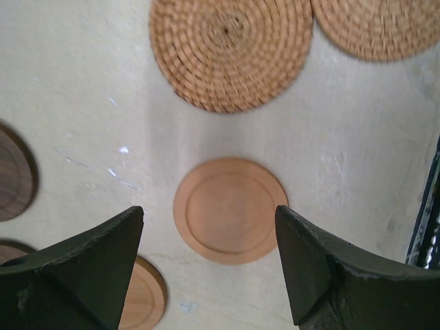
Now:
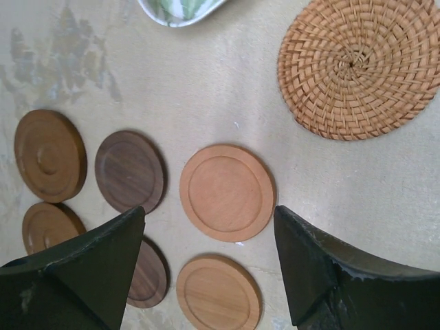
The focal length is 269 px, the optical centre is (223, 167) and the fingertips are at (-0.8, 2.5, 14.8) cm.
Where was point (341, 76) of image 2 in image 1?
[217, 43]
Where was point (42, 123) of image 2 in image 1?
out of view
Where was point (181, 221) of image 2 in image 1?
[63, 219]
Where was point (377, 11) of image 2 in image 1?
out of view
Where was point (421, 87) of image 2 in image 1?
[292, 55]
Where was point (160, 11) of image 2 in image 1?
out of view
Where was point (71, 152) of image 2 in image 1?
out of view
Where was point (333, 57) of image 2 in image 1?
[206, 22]
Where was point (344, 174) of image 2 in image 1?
[230, 148]
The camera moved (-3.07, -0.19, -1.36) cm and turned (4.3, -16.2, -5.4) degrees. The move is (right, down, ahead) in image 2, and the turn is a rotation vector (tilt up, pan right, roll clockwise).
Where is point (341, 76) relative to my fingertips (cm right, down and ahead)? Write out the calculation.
Same point in image 1: (217, 43)
Lens distortion: small
Corrected for the turn = (217, 43) rotated by (-4.3, 16.2, 5.4) degrees = (305, 66)
Parallax in x = 305 - 341 = -36 px
Pixels from centre = 305 - 223 = 82 px
Depth = (focal length · move right - pixels from centre · move ahead) / parallax = (269 · (-3.07) - 82 · (-1.36)) / (-36) = (-825.83 - (-111.52)) / (-36) = -714.31 / (-36) = 19.8 cm
Right of the camera ≈ 8.8 cm
Down from the camera ≈ -6.8 cm
Offset = (right, down, depth) - fingertips = (8.8, -6.8, 19.8) - (-0.8, 2.5, 14.8) = (9.6, -9.3, 5.0) cm
Between the fingers? no
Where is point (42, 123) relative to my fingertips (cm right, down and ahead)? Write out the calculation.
Same point in image 1: out of view, so can't triangulate
Estimated depth ≈ 30.2 cm
Right of the camera ≈ -20.6 cm
Down from the camera ≈ -5.0 cm
Offset = (right, down, depth) - fingertips = (-20.6, -5.0, 30.2) - (-0.8, 2.5, 14.8) = (-19.8, -7.5, 15.4) cm
Between the fingers? no
